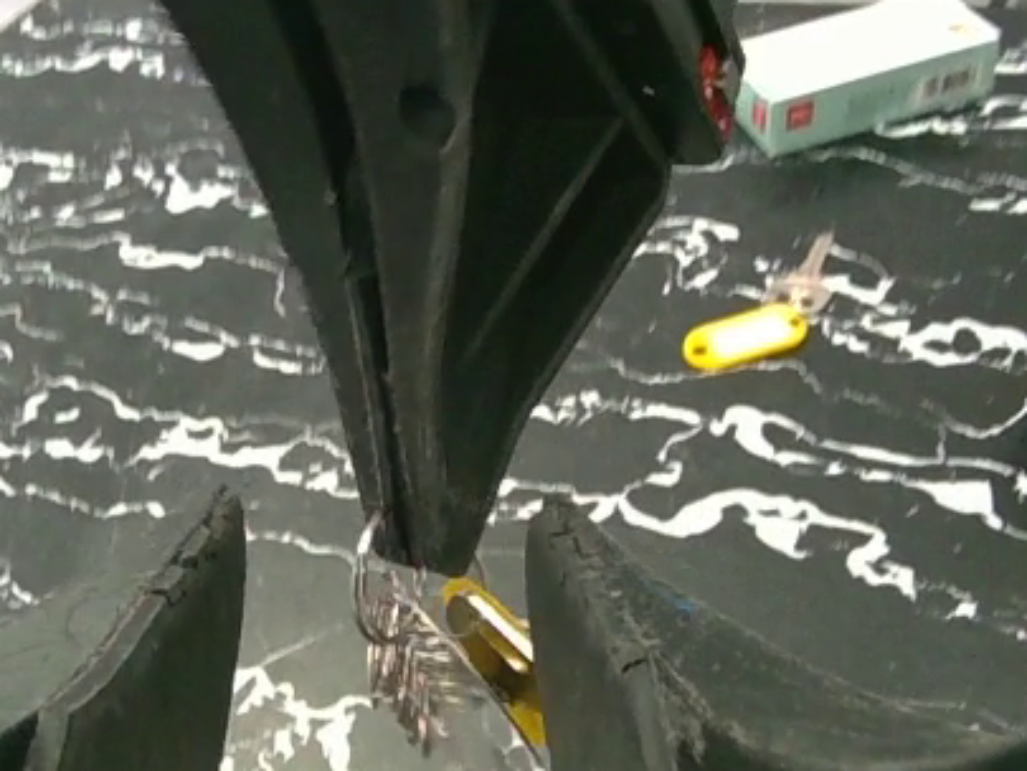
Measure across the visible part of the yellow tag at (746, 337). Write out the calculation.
Physical size ≈ 4.9 cm
Endpoints: (686, 356), (805, 319)
Apparent size = √((805 − 686)² + (356 − 319)²) = 125 px
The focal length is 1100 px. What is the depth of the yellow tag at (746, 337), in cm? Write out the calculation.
Depth = focal length × physical size / apparent size = 1100 × 4.9 / 125 = 43.1 cm
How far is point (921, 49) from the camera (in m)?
0.508
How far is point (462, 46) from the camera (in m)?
0.135
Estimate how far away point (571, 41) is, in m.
0.154
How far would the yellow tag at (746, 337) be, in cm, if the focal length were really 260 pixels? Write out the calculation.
Depth = focal length × physical size / apparent size = 260 × 4.9 / 125 = 10.2 cm
